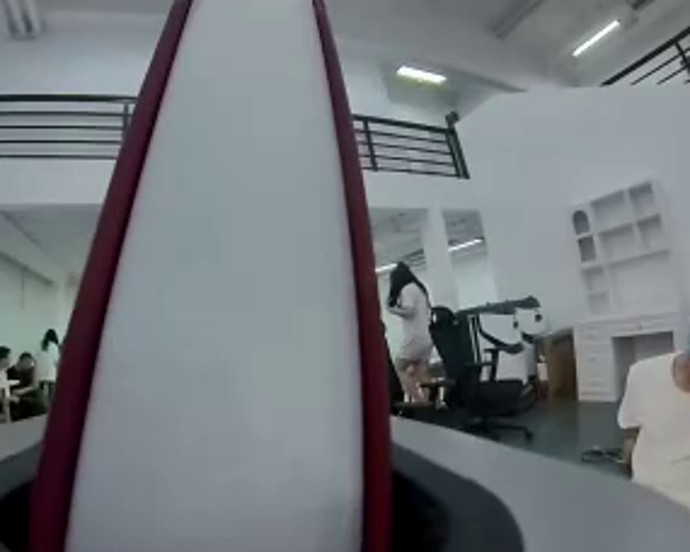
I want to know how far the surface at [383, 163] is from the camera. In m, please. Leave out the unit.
4.95

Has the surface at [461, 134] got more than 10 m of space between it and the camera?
no

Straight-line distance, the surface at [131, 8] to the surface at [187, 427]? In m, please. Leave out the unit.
5.09

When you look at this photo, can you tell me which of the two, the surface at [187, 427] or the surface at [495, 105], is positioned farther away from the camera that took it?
surface at [495, 105]

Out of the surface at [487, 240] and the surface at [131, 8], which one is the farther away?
surface at [487, 240]

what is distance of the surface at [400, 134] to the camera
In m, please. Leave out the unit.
5.15

